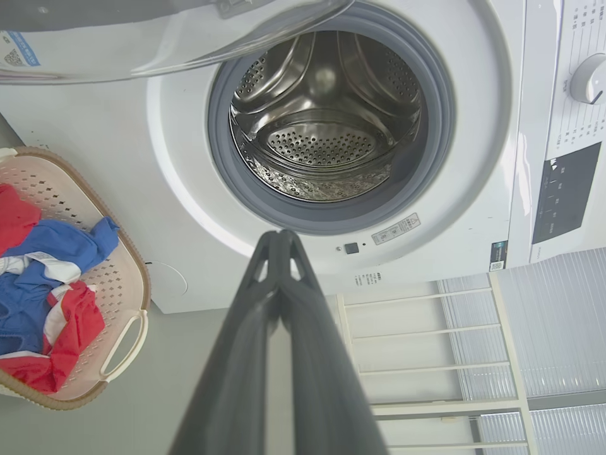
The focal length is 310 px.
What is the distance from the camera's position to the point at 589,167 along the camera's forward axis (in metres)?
0.45

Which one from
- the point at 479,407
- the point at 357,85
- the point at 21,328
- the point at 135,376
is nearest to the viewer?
the point at 21,328

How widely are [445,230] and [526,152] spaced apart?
154 mm

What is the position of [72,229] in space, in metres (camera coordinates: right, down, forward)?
(-0.334, 0.002, 0.432)

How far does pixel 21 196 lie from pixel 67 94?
0.530 feet

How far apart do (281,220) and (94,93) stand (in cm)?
33.3

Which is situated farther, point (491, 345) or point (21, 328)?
point (491, 345)

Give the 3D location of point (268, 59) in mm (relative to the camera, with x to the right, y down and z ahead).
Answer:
(-84, -403, 728)

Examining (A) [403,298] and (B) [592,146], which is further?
(A) [403,298]

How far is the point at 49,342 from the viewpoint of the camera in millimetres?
401

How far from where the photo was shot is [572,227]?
51.4 cm

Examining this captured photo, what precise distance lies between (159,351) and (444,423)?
5.958ft

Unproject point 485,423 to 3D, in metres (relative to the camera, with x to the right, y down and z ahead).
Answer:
(1.072, 1.151, 1.848)

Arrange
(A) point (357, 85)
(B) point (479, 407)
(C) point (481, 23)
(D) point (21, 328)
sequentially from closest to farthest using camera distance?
(C) point (481, 23) → (D) point (21, 328) → (A) point (357, 85) → (B) point (479, 407)

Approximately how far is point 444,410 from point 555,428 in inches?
21.91

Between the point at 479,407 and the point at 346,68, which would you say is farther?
the point at 479,407

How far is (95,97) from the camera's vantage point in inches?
16.13

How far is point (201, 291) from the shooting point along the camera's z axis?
651 mm

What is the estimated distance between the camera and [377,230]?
0.54 metres

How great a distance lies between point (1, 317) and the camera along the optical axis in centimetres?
35.8

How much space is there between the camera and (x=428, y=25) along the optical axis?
1.166 feet

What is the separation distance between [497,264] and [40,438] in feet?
2.58

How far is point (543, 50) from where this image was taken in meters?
0.35
